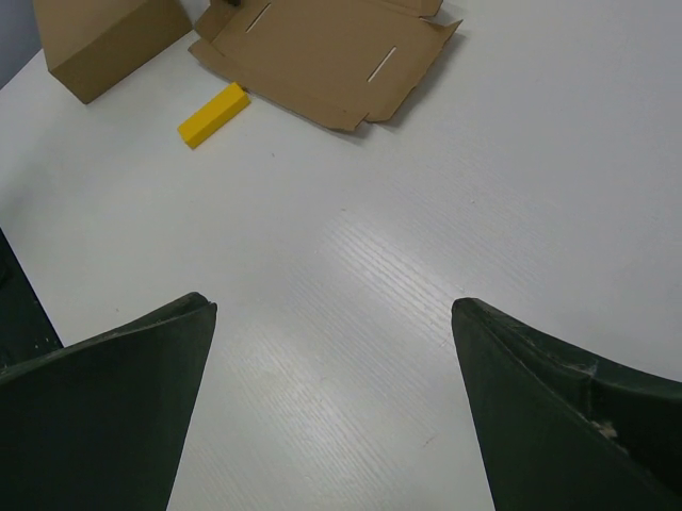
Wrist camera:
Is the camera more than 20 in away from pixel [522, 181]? nope
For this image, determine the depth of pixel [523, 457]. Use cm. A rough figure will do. 9 cm
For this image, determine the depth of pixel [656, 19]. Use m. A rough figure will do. 0.36 m
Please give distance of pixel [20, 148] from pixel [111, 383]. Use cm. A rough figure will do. 67 cm
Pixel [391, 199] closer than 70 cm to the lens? yep
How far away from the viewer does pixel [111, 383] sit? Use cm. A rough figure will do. 8 cm
